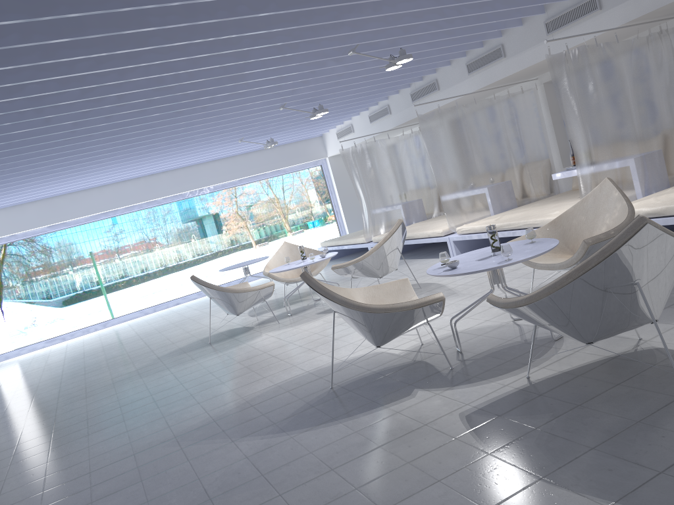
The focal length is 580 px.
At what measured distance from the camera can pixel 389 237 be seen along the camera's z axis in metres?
5.95

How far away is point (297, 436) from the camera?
304cm

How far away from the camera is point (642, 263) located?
7.83 ft

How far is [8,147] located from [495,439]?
17.8 feet

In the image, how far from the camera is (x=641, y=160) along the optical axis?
18.0 feet

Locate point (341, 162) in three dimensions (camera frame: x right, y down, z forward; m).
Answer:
(0.10, -1.90, 12.24)

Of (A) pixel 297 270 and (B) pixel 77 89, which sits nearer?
(B) pixel 77 89

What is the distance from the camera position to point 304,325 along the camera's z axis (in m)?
5.82

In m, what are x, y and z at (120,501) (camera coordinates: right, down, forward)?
(-1.06, 1.21, 2.85)

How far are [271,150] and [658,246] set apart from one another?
387 inches

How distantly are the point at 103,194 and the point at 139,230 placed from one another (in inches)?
78.8

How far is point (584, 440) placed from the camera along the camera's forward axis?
2.22m

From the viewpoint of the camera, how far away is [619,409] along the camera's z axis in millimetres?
2387

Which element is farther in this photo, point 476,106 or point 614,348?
point 476,106

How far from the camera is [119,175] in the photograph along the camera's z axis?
9.77m

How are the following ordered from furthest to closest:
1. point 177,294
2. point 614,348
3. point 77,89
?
point 177,294 → point 77,89 → point 614,348

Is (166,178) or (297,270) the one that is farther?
(166,178)

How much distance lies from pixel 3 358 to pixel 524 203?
8691mm

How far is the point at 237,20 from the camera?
419 centimetres

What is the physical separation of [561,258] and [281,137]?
7171 millimetres

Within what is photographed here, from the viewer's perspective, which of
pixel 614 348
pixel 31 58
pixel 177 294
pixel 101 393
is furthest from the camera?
pixel 177 294

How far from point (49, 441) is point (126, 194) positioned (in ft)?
22.8

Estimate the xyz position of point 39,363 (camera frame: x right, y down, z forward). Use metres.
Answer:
(-4.21, 1.58, 8.26)
